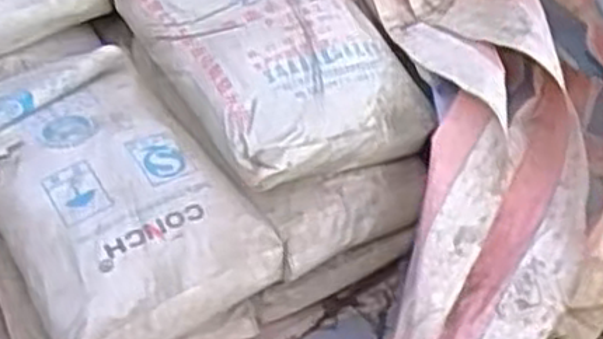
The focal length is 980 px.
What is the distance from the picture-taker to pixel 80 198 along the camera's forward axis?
1.602m

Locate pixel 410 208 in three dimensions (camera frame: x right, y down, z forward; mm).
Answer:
(203, 72, 1813)

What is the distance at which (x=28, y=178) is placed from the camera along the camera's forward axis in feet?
5.243

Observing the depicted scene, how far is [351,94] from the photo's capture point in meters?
1.656

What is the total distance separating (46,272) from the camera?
1.557 meters

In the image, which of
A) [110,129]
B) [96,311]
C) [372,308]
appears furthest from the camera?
[372,308]

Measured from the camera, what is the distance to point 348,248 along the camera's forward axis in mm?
1767

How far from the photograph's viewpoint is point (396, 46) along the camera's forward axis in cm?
177.3

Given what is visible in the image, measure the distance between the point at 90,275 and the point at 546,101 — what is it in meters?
0.851

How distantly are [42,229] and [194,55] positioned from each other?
393 mm

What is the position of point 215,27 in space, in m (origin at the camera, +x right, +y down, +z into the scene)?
(-0.149, -0.247, 1.708)

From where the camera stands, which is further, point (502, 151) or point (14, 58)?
point (14, 58)

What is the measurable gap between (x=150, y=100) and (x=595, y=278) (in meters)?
0.888

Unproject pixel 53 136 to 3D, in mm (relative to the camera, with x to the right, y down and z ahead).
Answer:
(-413, -55, 1653)

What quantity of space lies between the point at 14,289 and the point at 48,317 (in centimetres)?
15.0

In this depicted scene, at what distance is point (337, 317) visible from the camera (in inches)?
74.07

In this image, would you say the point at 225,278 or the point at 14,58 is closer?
the point at 225,278

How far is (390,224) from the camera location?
1.794 meters

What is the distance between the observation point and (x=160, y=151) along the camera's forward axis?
166.4 cm

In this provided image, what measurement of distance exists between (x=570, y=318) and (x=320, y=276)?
1.648ft

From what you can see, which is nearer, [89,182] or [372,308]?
[89,182]

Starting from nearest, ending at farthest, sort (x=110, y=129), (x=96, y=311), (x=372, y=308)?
(x=96, y=311) → (x=110, y=129) → (x=372, y=308)

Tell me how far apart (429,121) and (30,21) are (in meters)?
0.732
